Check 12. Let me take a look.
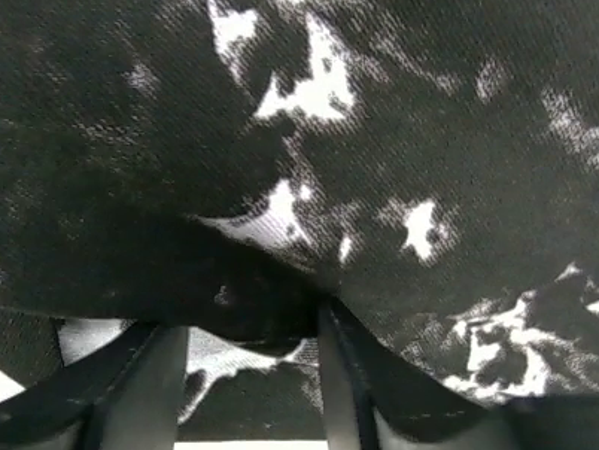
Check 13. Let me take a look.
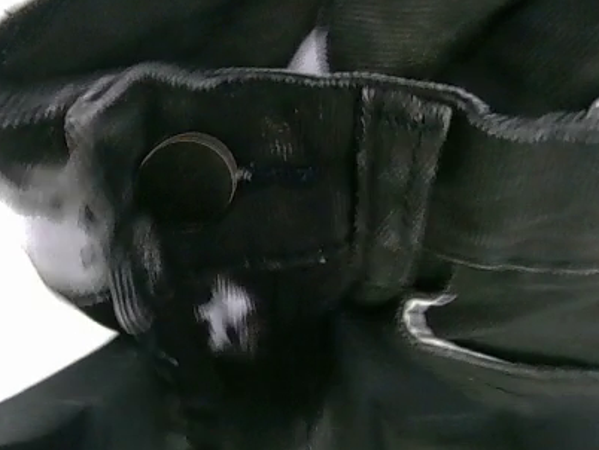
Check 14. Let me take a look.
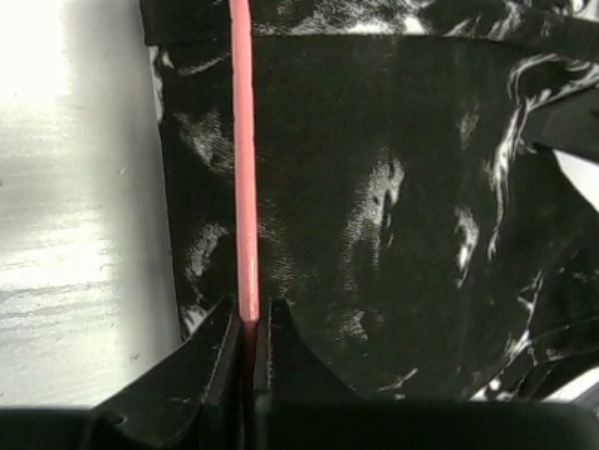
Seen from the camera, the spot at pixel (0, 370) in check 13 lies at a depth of 15 centimetres.
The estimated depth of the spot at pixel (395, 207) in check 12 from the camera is 12 centimetres.
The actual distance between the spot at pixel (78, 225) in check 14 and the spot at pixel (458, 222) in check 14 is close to 18 centimetres.
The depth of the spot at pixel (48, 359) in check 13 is 15 centimetres.
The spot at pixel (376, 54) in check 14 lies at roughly 22 centimetres from the camera.
